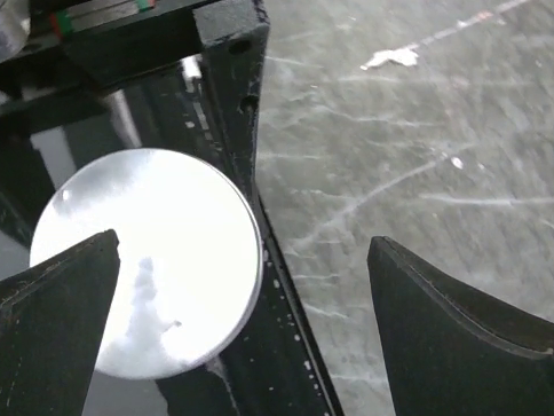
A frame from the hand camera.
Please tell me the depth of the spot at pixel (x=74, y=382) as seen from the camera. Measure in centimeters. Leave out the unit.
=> 11.7
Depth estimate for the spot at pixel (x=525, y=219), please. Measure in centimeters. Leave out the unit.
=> 33.2
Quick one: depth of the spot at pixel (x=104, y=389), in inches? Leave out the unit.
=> 15.0
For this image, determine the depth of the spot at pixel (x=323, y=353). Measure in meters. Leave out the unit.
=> 0.357
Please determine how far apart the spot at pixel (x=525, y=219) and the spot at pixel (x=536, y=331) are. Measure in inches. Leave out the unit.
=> 11.0
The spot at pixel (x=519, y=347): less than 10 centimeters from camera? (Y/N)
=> Y
